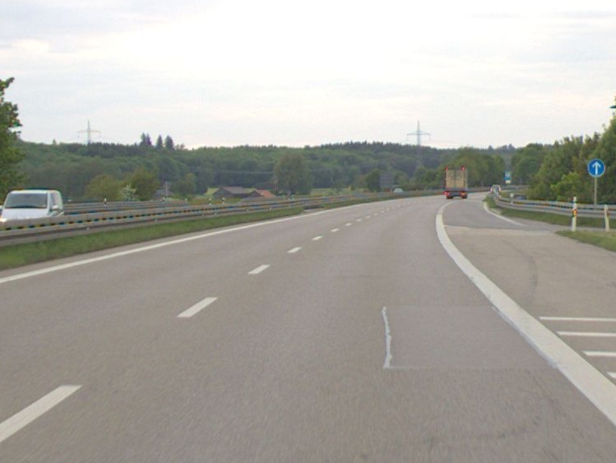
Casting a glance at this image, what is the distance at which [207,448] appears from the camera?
1661cm

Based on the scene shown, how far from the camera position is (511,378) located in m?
22.5

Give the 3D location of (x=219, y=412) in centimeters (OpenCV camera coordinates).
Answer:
(-58, 118, 1892)

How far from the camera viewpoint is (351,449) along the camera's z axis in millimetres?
16523

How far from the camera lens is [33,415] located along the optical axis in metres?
18.8

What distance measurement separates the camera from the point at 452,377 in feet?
74.1

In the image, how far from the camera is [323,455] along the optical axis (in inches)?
633

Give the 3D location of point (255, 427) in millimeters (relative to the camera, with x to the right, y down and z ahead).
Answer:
(-333, 1226, 18090)

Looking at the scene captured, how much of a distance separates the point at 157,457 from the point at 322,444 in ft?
4.01

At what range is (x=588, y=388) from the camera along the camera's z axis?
21.3m

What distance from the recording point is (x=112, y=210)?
76.5 meters

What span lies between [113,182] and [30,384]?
53.6m

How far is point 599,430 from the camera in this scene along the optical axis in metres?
17.8

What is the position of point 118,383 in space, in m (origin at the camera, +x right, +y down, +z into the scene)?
(-1.42, 1.13, 21.58)

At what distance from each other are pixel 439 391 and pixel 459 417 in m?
2.13
